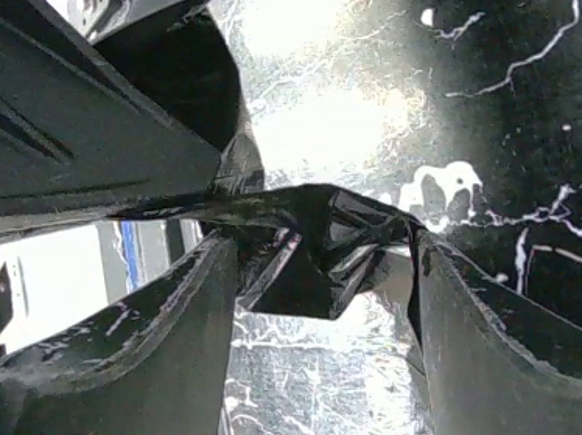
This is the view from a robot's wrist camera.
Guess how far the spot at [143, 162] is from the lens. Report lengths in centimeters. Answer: around 13.5 cm
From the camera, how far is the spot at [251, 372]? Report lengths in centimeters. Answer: around 32.6 cm
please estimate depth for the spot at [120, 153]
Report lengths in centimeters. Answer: around 13.3 cm
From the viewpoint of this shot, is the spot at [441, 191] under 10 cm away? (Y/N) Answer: N
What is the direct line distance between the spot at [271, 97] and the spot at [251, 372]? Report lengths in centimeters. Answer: around 14.3 cm
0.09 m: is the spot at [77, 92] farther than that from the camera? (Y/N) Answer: Y
